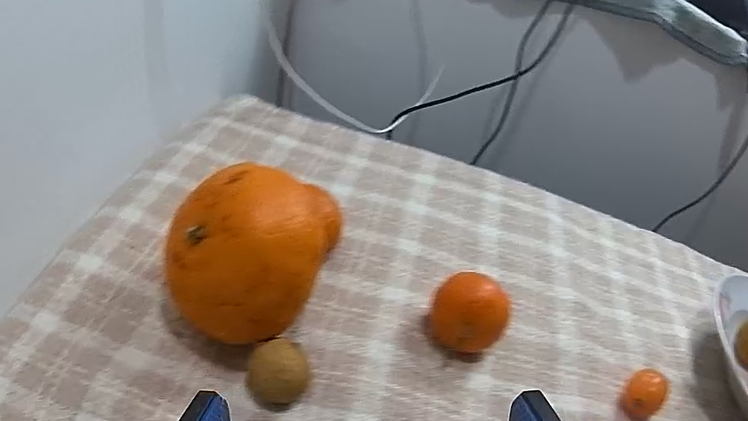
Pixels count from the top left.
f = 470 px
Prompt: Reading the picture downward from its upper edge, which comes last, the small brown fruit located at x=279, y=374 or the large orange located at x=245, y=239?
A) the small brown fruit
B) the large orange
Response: A

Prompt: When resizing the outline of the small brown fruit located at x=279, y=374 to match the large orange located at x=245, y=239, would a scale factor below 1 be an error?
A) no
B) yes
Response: B

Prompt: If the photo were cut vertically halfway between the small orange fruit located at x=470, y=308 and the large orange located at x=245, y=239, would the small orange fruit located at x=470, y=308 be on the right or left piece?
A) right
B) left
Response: A

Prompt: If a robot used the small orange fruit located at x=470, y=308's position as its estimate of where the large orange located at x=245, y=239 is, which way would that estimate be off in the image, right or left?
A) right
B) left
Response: A

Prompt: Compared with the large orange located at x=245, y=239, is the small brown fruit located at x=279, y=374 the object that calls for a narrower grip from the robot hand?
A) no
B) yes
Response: B

